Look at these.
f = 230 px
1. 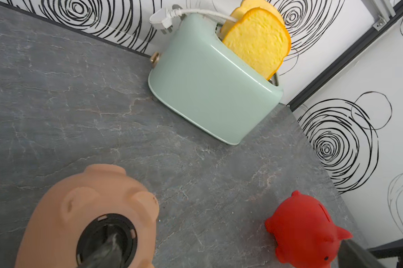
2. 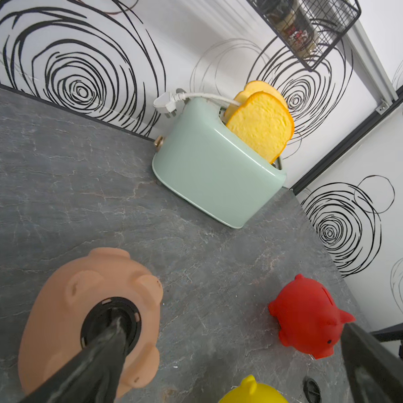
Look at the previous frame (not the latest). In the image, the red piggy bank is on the right.
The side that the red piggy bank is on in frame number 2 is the right.
